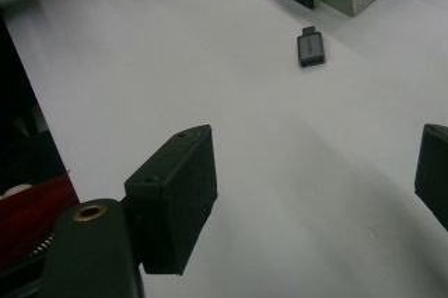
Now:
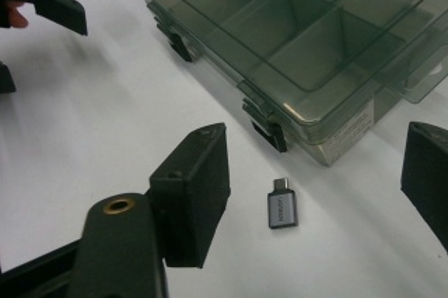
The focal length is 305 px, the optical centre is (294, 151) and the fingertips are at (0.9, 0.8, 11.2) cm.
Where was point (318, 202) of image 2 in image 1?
[344, 44]
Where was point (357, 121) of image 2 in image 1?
out of view
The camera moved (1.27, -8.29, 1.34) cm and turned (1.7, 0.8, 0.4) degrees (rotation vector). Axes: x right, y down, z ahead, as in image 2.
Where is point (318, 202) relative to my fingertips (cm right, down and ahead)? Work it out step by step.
In image 1: (344, 44)
Lens distortion: small
With the camera's turn undone = (344, 44) rotated by (-1.7, -0.8, -0.4) degrees = (338, 54)
Shift in y = 54 − 202 = -148 px
Pixels from centre = 54 − 151 = -97 px
Depth = (focal length × move down − pixels from centre × move ahead) / shift = (305 × (-8.29) − (-97) × 1.34) / (-148) = (-2528.45 − (-129.98)) / (-148) = -2398.47 / (-148) = 16.2 cm
Right of the camera = (x − centre x) × depth / focal length = (318 − 294) × 16.2 / 305 = 1.3 cm
Down from the camera = (y − centre y) × depth / focal length = (202 − 151) × 16.2 / 305 = 2.7 cm
From the fingertips = (right, down, depth) − fingertips = (1.3, 2.7, 16.2) − (0.9, 0.8, 11.2) = (0.4, 1.9, 5.0) cm
Between the fingers? no
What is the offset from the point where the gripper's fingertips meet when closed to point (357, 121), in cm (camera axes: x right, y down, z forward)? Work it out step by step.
In image 1: out of view, so can't triangulate
Depth by eye ≈ 15.4 cm
Right of the camera = (x − centre x) × depth / focal length = (357 − 294) × 15.4 / 305 = 3.2 cm
Down from the camera = (y − centre y) × depth / focal length = (121 − 151) × 15.4 / 305 = -1.5 cm
From the fingertips = (right, down, depth) − fingertips = (3.2, -1.5, 15.4) − (0.9, 0.8, 11.2) = (2.3, -2.3, 4.2) cm
Between the fingers? no
